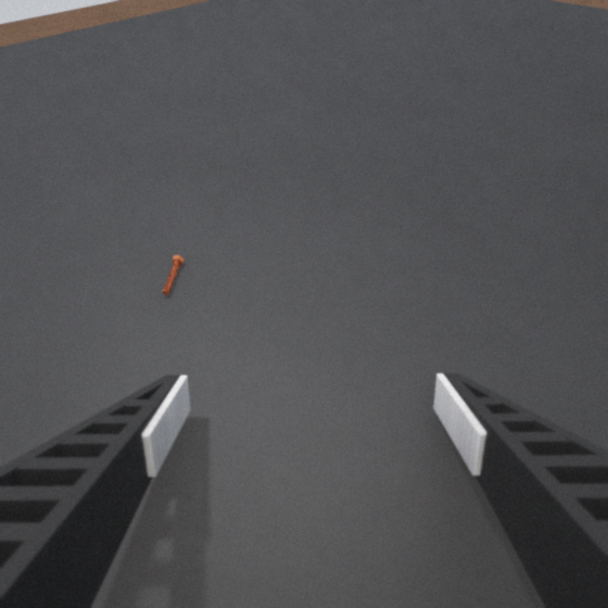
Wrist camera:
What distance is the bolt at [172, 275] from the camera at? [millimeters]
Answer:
177 millimeters
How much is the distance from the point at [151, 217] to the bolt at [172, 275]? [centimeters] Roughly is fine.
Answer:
5 centimeters
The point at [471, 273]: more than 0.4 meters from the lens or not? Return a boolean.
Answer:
False
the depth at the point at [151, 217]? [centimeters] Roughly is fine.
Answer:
21 centimeters
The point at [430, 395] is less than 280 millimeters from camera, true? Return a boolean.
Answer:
True
